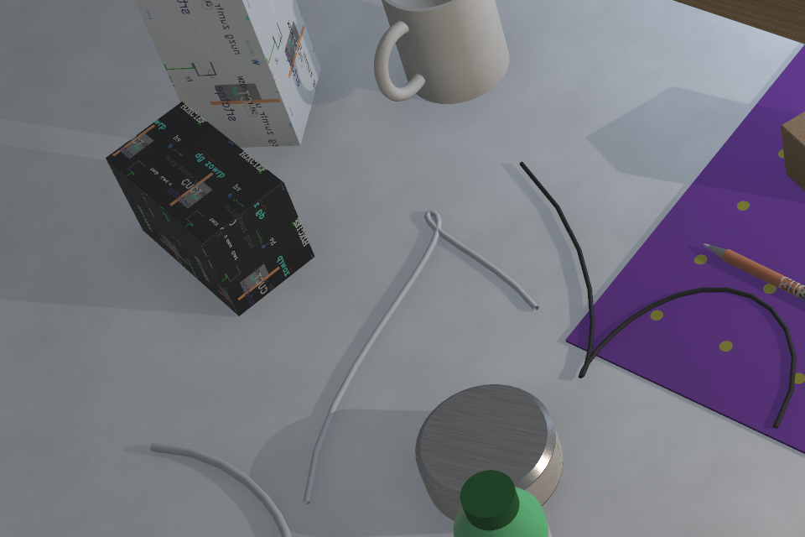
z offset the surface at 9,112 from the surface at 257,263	0.7 ft
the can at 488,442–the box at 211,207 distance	0.8 ft
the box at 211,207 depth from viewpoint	4.0 ft
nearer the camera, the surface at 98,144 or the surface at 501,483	the surface at 501,483
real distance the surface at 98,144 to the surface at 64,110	0.2 ft
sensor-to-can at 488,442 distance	3.6 ft
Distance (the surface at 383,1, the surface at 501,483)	1.4 ft
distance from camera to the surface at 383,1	4.3 ft
